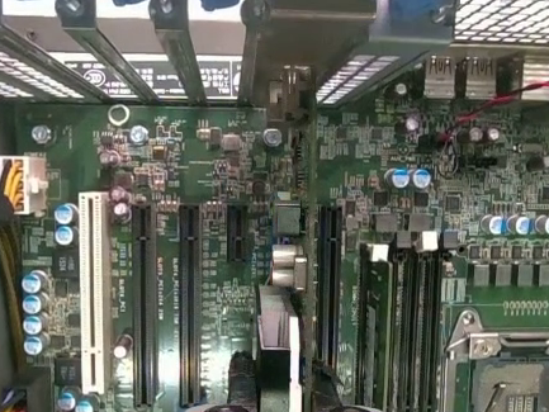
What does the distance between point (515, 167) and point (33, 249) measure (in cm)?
22.0

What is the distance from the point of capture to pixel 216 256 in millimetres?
222

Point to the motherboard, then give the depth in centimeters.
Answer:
(359,164), 22.6 centimeters

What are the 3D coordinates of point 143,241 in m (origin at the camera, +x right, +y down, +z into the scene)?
(-0.057, 0.016, 0.216)

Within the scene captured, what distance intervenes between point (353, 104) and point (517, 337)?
133 millimetres

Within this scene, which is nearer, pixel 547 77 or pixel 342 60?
pixel 342 60

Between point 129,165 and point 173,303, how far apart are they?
0.064 metres

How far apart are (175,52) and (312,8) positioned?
0.041 m

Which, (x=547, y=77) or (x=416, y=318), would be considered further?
(x=416, y=318)

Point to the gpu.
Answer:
[278, 344]

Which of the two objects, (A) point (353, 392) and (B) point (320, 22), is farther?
(A) point (353, 392)

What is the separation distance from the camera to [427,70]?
0.209 m

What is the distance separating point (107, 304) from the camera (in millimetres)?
212

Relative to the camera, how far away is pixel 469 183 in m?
0.231

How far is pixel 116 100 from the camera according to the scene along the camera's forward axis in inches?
8.33

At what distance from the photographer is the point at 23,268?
0.214 m

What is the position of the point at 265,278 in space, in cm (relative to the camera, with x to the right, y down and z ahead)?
(-0.4, 3.3, 22.5)

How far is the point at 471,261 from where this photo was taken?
0.764ft

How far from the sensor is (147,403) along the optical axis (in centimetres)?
21.9
